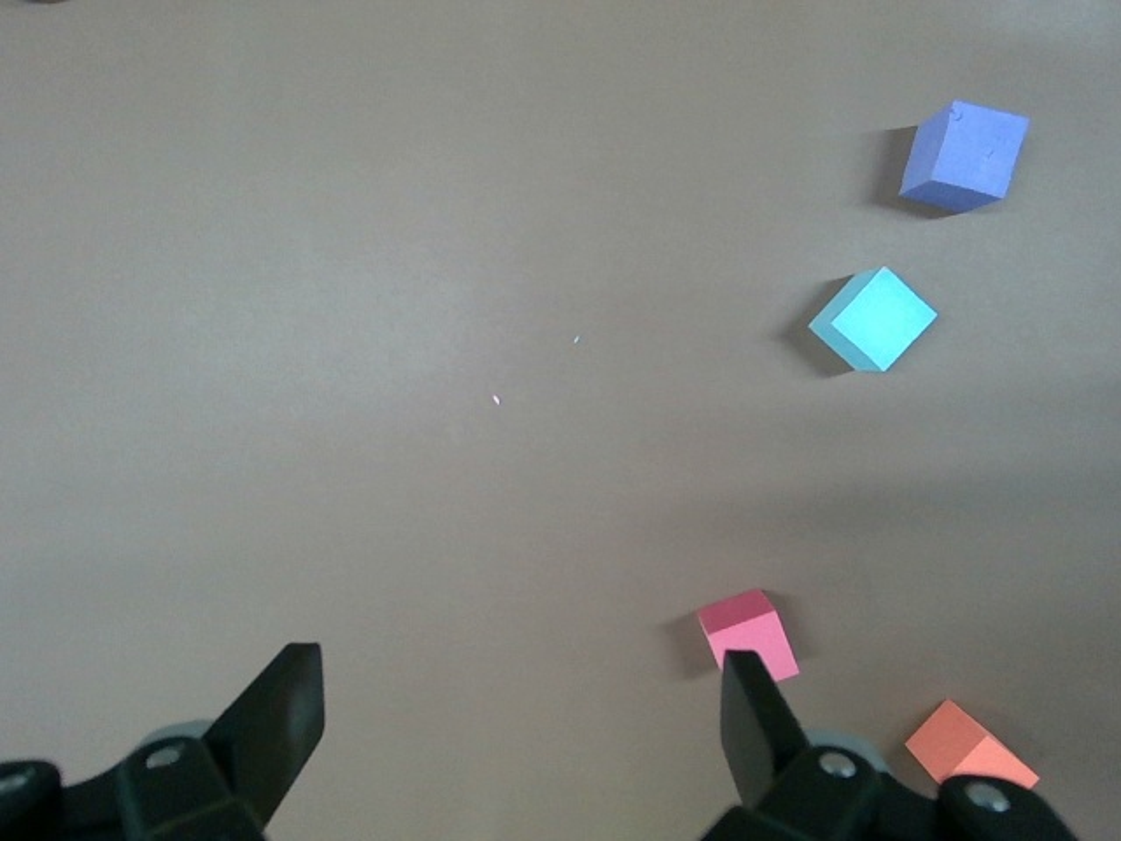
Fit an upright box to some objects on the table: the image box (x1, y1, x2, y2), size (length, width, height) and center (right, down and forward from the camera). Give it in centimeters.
blue cube: [900, 100, 1030, 212]; [6.8, 6.7, 6.3]; [32.1, -21.0, 55.1] cm

